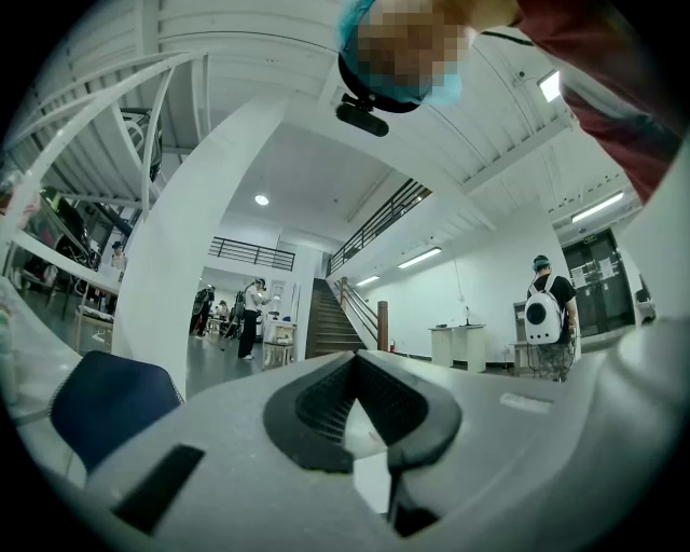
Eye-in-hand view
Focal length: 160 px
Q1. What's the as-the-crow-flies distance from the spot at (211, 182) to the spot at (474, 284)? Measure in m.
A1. My estimate is 3.54 meters.

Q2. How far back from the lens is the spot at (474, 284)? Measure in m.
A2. Maybe 2.50 meters.

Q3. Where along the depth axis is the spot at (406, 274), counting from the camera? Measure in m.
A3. Estimated at 3.98 meters.

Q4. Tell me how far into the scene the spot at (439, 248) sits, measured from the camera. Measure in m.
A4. 3.26 meters from the camera.

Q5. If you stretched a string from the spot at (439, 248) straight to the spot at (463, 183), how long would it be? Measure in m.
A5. Roughly 1.72 meters in a straight line.

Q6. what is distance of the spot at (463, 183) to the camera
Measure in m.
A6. Somewhere near 1.74 meters.

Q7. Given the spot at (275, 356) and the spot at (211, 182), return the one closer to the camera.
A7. The spot at (211, 182), it seems.

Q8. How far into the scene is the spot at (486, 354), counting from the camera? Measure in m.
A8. Looks like 2.03 meters.

